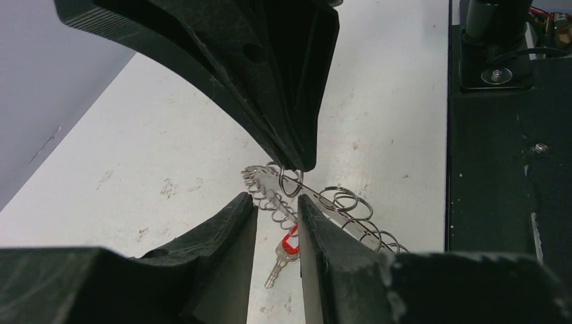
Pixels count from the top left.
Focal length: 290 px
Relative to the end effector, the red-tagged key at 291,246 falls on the right.
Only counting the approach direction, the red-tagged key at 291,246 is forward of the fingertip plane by 5 cm.
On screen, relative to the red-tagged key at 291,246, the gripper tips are higher.
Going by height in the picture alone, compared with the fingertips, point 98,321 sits lower.
